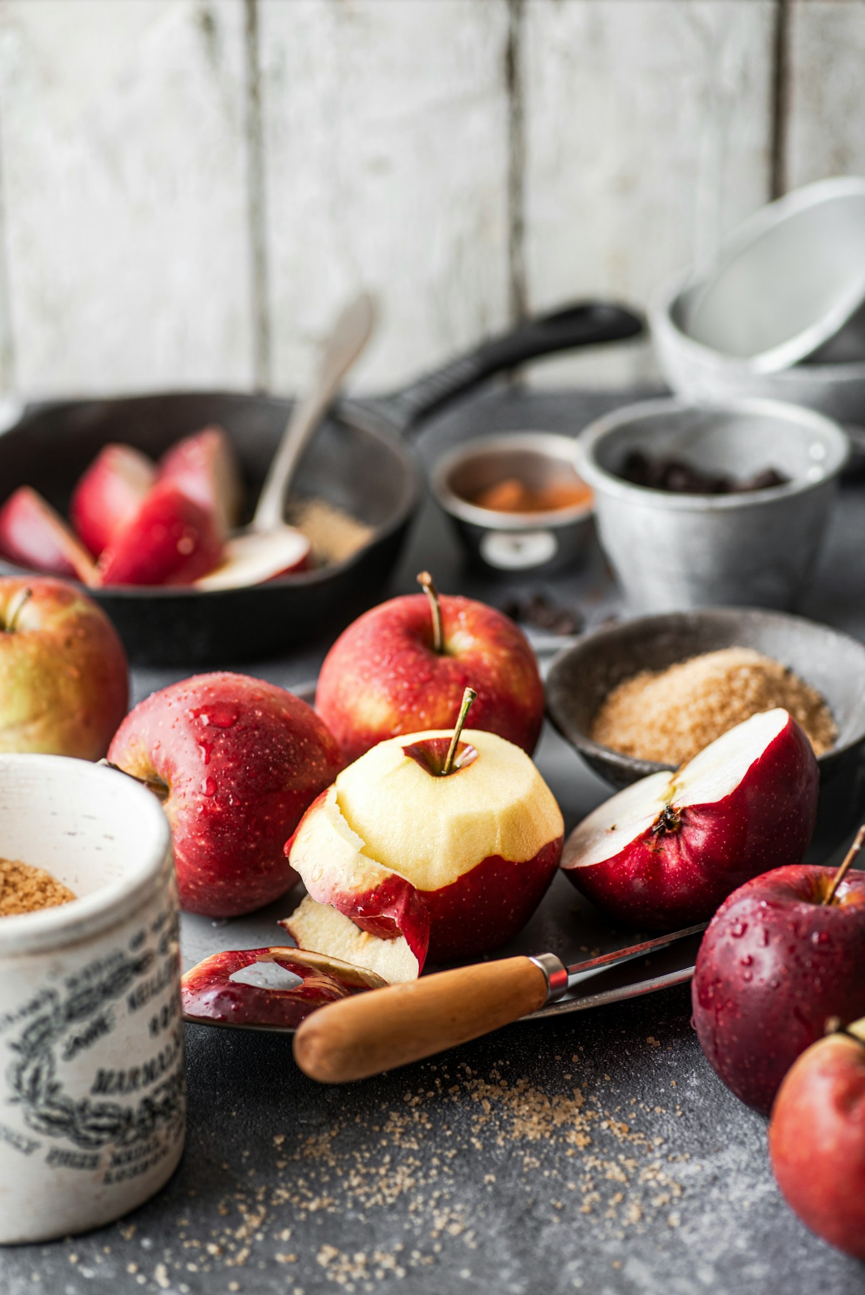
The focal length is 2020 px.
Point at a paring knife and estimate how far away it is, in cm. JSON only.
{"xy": [441, 1012], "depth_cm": 53.6}
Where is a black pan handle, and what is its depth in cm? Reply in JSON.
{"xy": [512, 354], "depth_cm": 89.9}
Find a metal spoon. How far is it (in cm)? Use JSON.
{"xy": [307, 414], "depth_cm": 85.8}
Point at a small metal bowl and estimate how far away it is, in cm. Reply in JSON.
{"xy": [514, 527], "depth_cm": 81.8}
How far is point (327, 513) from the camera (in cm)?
86.3
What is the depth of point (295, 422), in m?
0.869
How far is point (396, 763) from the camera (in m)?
0.589
